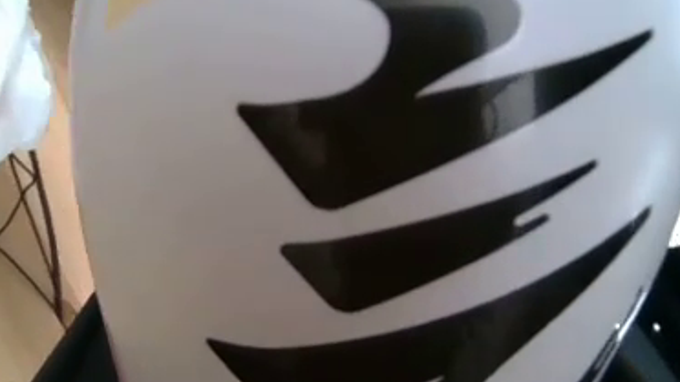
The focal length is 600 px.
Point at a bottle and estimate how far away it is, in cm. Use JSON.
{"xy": [390, 121], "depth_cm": 5.1}
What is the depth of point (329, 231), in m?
0.06
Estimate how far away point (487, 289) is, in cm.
5.8
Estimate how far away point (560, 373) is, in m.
0.07
